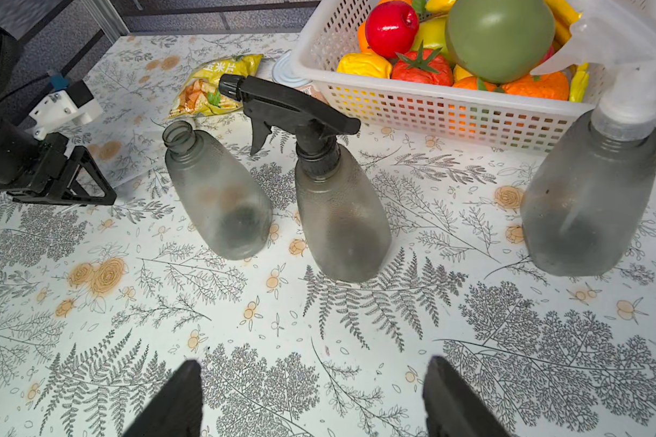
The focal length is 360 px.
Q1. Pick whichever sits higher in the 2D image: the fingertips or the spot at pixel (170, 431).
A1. the fingertips

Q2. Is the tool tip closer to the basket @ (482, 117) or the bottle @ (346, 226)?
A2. bottle

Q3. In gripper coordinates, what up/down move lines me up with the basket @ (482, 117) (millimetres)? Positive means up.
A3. -26

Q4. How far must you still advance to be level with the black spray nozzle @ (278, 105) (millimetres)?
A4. 163

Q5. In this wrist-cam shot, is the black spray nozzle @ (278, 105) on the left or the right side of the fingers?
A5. left

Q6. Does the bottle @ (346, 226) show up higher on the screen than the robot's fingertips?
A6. yes

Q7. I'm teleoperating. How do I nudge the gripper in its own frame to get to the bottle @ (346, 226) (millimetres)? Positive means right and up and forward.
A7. [27, -79, 181]

